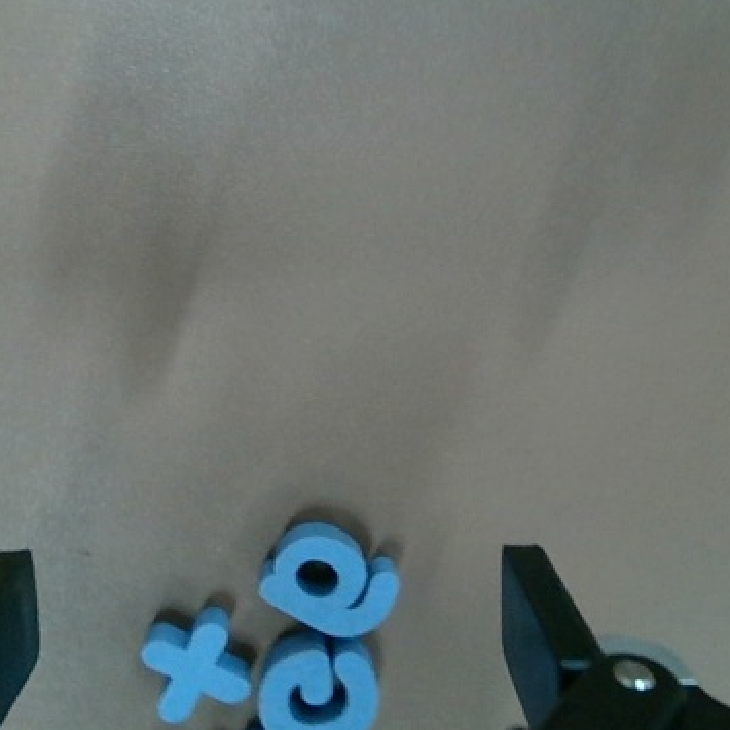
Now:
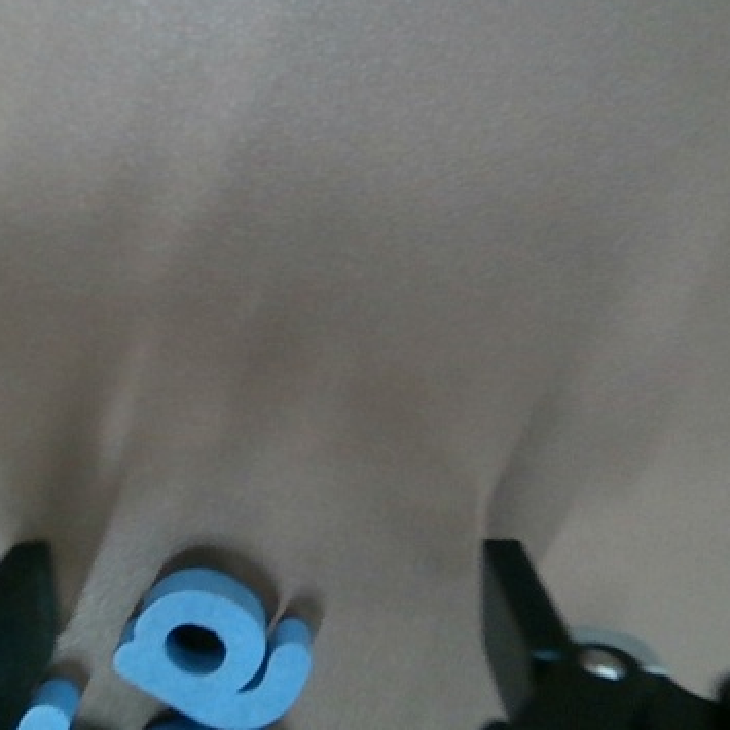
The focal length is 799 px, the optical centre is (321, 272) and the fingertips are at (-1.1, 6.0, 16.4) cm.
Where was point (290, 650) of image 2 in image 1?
[384, 577]
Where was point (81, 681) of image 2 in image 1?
[229, 606]
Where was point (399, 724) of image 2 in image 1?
[461, 632]
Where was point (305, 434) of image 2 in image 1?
[374, 401]
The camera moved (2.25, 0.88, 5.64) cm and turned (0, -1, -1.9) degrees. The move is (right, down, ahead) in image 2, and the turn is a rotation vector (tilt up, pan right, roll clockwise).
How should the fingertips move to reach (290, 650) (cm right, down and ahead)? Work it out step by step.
In image 1: (384, 577)
Lens distortion: small
Without the rotation = (384, 577) rotated by (0, 1, 1.9) degrees = (388, 580)
Parallax in x = 388 − 290 = 98 px
Pixels from centre = 388 − 321 = 67 px
Depth = (focal length × move right − pixels from centre × move ahead) / parallax = (799 × 2.25 − 67 × 5.64) / 98 = (1797.75 − 377.88) / 98 = 1419.87 / 98 = 14.5 cm
Right of the camera = (x − centre x) × depth / focal length = (290 − 321) × 14.5 / 799 = -0.6 cm
Down from the camera = (y − centre y) × depth / focal length = (650 − 272) × 14.5 / 799 = 6.9 cm
Offset = (right, down, depth) − fingertips = (-0.6, 6.9, 14.5) − (-1.1, 6.0, 16.4) = (0.5, 0.9, -1.9) cm
Would the fingertips close on that exact spot? yes
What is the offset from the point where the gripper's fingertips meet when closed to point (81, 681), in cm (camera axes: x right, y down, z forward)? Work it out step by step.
In image 1: (229, 606)
Lens distortion: small
Without the rotation = (229, 606) rotated by (0, 1, 1.9) degrees = (232, 602)
Parallax in x = 232 − 81 = 151 px
Pixels from centre = 232 − 321 = -89 px
Depth = (focal length × move right − pixels from centre × move ahead) / parallax = (799 × 2.25 − (-89) × 5.64) / 151 = (1797.75 − (-501.96)) / 151 = 2299.71 / 151 = 15.2 cm
Right of the camera = (x − centre x) × depth / focal length = (81 − 321) × 15.2 / 799 = -4.6 cm
Down from the camera = (y − centre y) × depth / focal length = (681 − 272) × 15.2 / 799 = 7.8 cm
Offset = (right, down, depth) − fingertips = (-4.6, 7.8, 15.2) − (-1.1, 6.0, 16.4) = (-3.5, 1.8, -1.2) cm
Would the fingertips close on that exact spot? maybe
